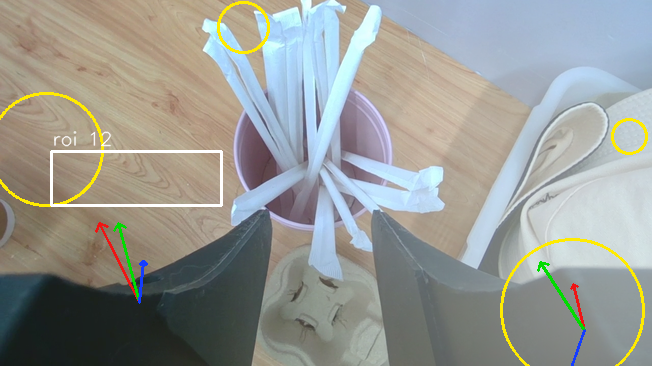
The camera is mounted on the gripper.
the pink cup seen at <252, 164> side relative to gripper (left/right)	Left
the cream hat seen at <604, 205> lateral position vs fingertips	Right by 182 mm
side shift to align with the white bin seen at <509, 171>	Right by 158 mm
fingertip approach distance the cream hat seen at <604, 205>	39 mm
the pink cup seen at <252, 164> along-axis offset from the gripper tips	89 mm
